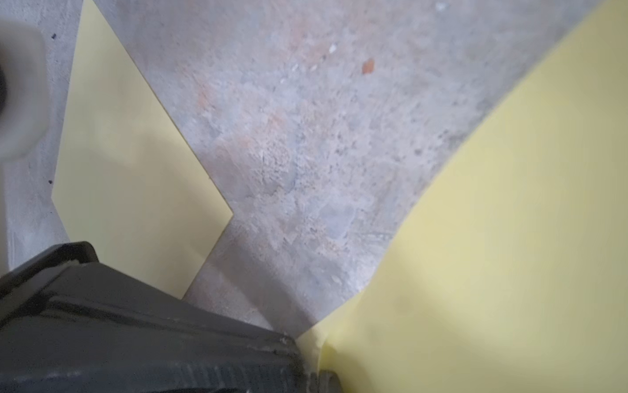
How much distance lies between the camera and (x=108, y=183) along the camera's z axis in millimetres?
172

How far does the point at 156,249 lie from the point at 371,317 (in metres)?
0.12

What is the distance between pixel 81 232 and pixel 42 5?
0.14 meters

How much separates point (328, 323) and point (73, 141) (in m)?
0.20

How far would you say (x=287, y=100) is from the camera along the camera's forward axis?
95 mm

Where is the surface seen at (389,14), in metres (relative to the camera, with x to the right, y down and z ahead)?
(0.019, -0.041, 0.075)

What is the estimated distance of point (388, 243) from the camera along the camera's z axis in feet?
0.26

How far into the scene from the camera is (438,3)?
6.9 centimetres

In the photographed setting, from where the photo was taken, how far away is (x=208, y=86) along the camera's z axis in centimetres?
11.6

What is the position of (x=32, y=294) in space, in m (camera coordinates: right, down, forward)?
(-0.086, 0.028, 0.089)

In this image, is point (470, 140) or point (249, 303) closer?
point (470, 140)

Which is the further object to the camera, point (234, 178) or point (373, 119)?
point (234, 178)

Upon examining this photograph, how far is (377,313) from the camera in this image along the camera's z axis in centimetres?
8.1

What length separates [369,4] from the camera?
0.256 ft

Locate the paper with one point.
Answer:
(547, 258)

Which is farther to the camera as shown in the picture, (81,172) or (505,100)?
(81,172)

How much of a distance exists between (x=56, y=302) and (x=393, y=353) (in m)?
0.10

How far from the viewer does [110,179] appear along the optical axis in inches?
6.73
